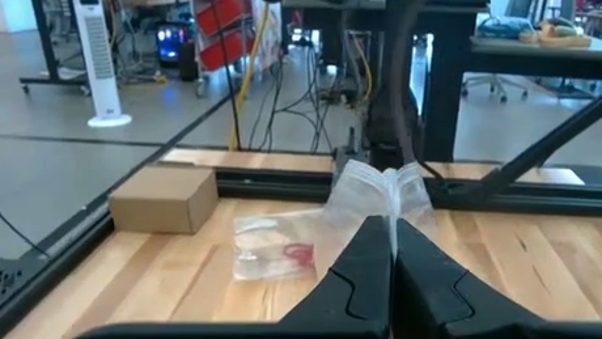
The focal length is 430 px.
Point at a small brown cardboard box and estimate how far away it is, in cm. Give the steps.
Pixel: (165, 200)
Edges: (110, 196), (217, 201)
Apparent size = sqrt((217 - 110)**2 + (201 - 196)**2) = 107 px
Real size ~ 13.9 cm
Distance = focal length * real size / apparent size = 430 * 13.9 / 107 = 55.9 cm
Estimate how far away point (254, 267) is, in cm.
49.5
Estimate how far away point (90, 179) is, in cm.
242.6
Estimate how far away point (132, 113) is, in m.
3.59
